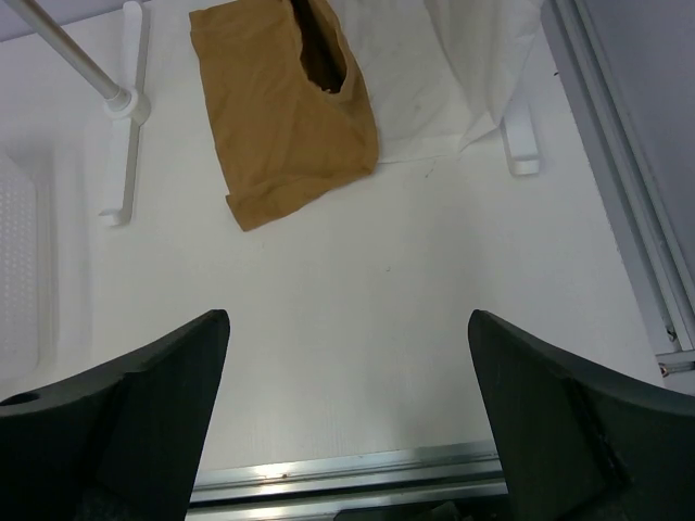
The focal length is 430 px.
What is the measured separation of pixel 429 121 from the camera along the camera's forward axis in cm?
52.0

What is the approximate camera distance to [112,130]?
0.582 meters

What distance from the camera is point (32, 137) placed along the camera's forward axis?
0.634 m

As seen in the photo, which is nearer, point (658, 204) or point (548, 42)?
point (658, 204)

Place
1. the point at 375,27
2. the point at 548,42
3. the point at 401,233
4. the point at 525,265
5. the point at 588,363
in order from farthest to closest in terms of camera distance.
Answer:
the point at 375,27
the point at 548,42
the point at 401,233
the point at 525,265
the point at 588,363

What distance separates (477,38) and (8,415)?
1.514 feet

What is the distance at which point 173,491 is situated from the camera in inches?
4.11

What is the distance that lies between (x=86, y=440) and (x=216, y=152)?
541 millimetres

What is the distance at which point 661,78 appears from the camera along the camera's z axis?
0.445m

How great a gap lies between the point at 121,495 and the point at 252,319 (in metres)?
0.413

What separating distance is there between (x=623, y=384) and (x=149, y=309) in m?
0.526

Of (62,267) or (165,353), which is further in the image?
(62,267)

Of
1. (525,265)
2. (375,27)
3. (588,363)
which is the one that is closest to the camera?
(588,363)

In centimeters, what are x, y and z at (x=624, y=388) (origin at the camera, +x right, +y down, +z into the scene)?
(5.2, 2.4, 8.1)

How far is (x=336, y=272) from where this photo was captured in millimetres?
486

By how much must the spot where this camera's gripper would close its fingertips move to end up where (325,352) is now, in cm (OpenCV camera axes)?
(-2.7, 7.5, 31.3)

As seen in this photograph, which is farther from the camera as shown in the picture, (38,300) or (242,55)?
(242,55)

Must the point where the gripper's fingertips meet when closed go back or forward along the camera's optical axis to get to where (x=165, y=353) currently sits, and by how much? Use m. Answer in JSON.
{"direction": "back", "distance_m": 0.046}

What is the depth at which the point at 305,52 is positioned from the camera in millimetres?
350

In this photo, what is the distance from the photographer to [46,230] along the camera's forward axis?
0.578 meters

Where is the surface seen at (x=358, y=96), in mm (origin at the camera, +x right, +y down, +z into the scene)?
(6, -155, 388)

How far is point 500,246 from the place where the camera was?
463mm

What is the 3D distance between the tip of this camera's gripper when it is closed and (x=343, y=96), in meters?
0.262

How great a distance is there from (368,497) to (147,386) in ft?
1.257

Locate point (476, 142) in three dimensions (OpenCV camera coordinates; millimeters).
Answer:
(148, -146, 504)

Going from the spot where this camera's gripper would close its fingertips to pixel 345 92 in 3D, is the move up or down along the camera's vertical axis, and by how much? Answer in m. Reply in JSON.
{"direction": "up", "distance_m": 0.163}

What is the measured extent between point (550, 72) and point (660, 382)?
0.370 metres
